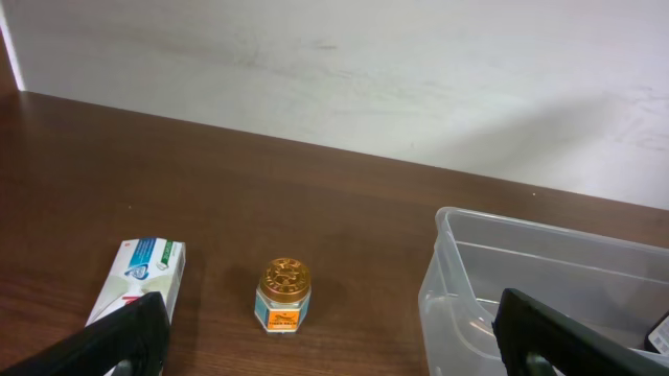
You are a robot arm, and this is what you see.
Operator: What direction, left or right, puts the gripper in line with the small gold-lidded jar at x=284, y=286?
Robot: Left
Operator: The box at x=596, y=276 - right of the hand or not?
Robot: Yes
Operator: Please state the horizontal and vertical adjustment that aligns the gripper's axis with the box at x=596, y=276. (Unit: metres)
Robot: 0.245 m to the right, 0.141 m down
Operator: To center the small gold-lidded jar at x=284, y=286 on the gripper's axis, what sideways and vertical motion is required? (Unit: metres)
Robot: 0.038 m to the left, 0.106 m down
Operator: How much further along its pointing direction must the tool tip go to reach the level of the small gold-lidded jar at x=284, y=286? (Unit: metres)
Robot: Around 0.126 m
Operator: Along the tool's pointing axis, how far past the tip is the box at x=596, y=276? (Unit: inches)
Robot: Around 7.0 in
